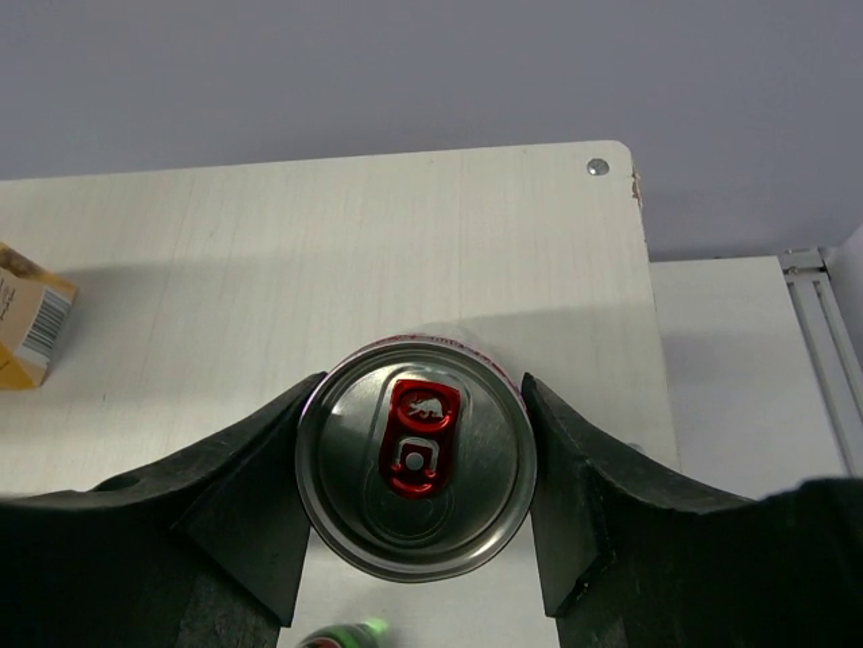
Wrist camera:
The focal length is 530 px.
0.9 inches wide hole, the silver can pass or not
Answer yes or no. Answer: no
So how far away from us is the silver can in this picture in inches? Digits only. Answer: 4.6
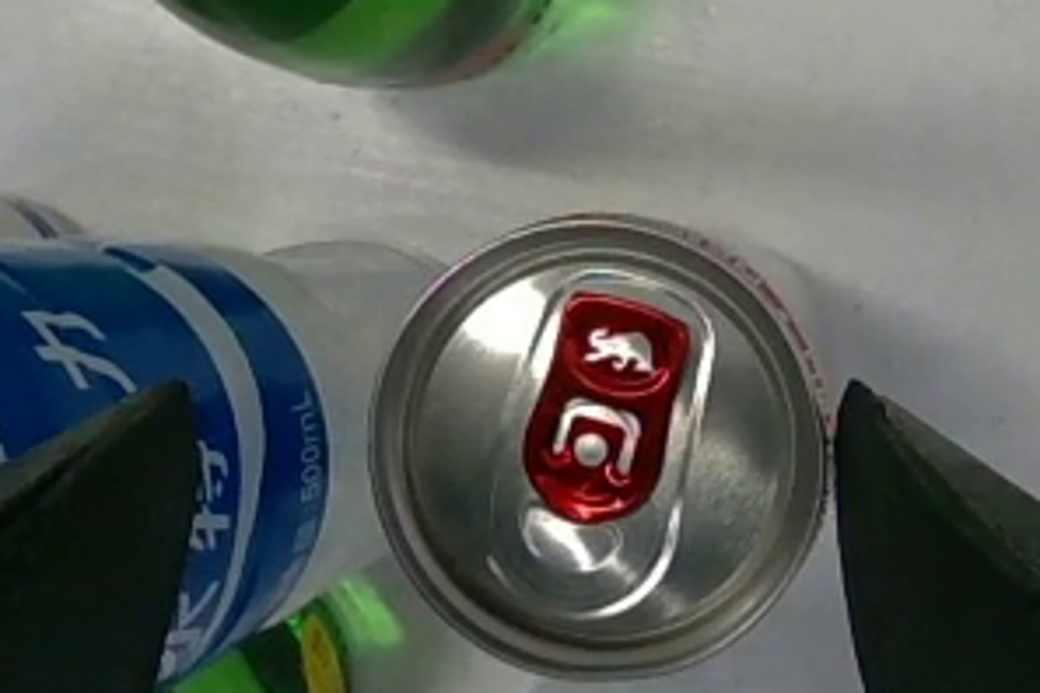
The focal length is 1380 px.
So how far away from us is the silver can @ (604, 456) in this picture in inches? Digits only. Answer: 5.9
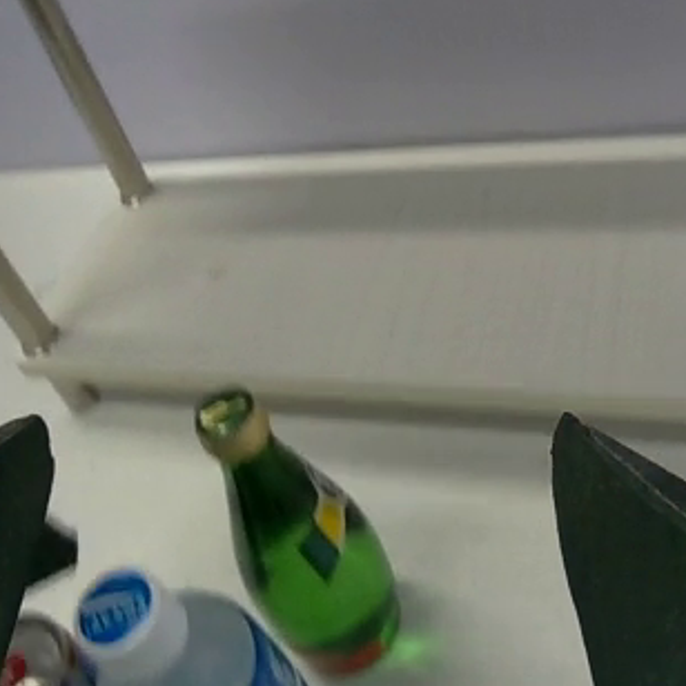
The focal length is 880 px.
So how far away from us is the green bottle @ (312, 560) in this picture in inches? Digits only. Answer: 15.0
